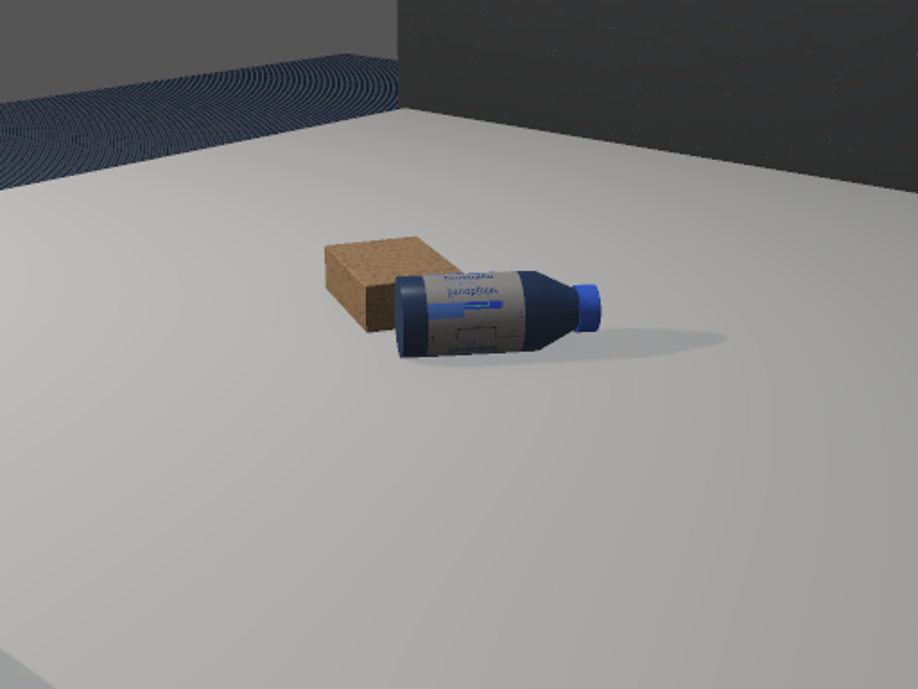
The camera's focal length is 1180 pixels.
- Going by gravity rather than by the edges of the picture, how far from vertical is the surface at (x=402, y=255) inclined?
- 90°.
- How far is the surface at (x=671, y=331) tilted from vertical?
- 90°.
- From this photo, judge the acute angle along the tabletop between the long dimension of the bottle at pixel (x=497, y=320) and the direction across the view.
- 9°.
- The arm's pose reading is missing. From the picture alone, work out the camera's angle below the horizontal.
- 22°.
